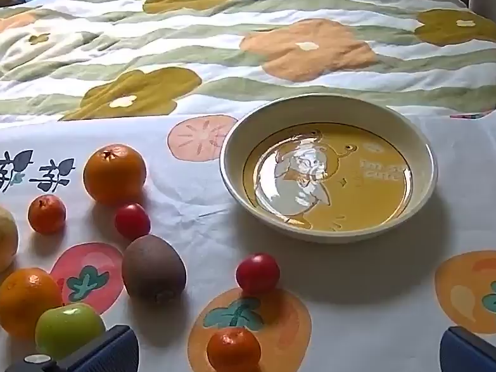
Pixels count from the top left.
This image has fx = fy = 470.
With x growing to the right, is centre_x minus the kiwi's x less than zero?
no
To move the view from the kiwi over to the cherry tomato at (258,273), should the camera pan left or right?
right
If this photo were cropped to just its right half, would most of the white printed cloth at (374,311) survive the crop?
yes
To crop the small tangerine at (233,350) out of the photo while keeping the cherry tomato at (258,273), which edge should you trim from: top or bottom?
bottom
